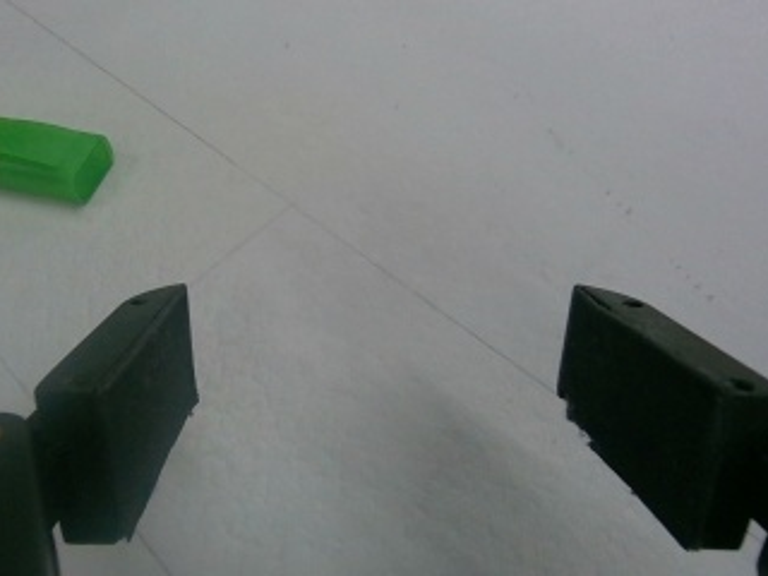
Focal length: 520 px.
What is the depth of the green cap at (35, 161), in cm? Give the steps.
Physical size ≈ 2.2 cm
Edge pixels: (30, 191), (43, 125)
Apparent size = √((43 − 30)² + (191 − 125)²) = 67 px
Distance from the camera = focal length × physical size ÷ apparent size = 520 × 2.2 ÷ 67 = 17.1 cm
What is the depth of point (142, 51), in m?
0.21
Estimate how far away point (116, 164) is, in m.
0.18
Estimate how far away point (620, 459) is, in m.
0.08
